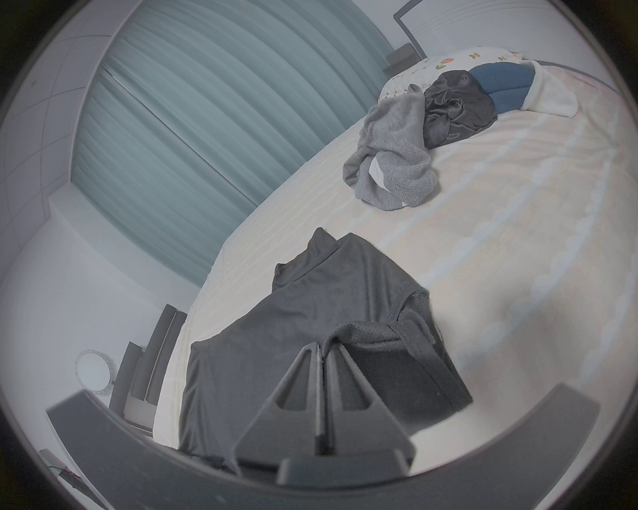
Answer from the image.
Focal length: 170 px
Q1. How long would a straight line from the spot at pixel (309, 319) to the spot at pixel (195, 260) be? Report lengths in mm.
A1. 2247mm

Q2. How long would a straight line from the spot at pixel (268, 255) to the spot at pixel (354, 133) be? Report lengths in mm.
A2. 671mm

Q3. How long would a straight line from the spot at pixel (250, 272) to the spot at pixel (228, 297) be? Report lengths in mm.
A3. 119mm

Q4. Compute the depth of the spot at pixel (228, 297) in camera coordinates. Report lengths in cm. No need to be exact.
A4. 48cm

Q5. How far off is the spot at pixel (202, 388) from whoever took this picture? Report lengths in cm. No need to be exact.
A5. 27cm

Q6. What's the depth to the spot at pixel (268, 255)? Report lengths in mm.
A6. 445mm

